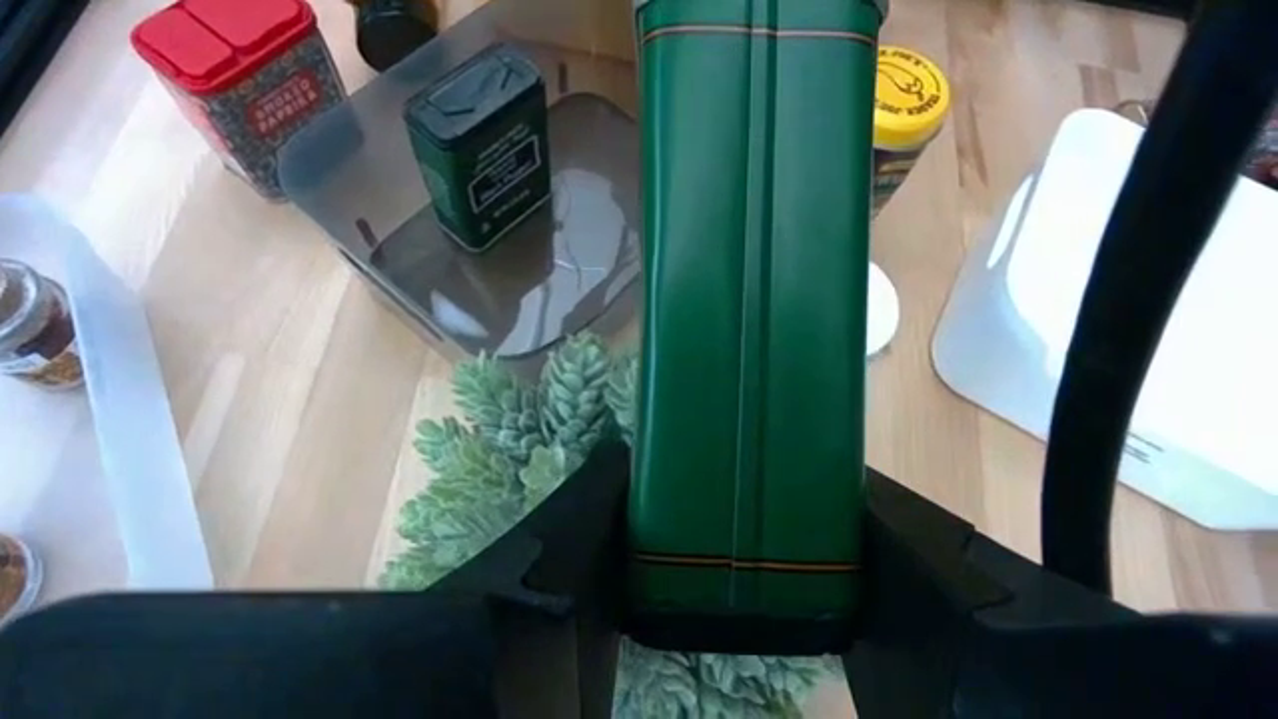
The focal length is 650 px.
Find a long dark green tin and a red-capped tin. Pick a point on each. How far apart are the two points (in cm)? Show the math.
Long dark green tin: at (749, 260), depth ≈ 7.9 cm
Red-capped tin: at (236, 80), depth ≈ 27.6 cm
Offset in the image plane ≈ 21.9 cm
Depth offset = 27.6 − 7.9 = 19.7 cm
Total distance = √(offset in the image plane² + depth offset²) = √(21.9² + 19.7²) = 29.5 cm
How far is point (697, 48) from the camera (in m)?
0.081
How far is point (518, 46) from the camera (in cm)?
31.0
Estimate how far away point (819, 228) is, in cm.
7.9
